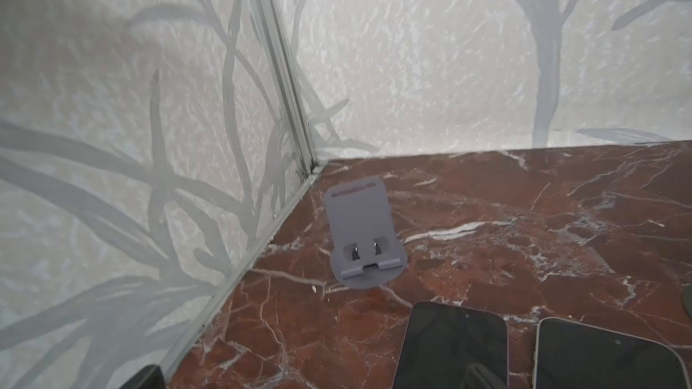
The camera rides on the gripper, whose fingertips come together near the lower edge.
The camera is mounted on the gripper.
You're looking through the wrist camera. How would you move to aim straight at the pale-edged phone near [612, 386]? A rough figure will do.
18 centimetres to the right; 9 centimetres down.
How far does the pale-edged phone near [612, 386] lie from the point of view of this shot? A rough figure will do.
~18 centimetres.
lateral delta fingertips to the pink-edged phone near [444, 352]
A rough figure will do.
10 centimetres to the right.
From the tips of the fingers, how far forward along the approach axis is the pink-edged phone near [444, 352]? A rough figure will do.
~10 centimetres.
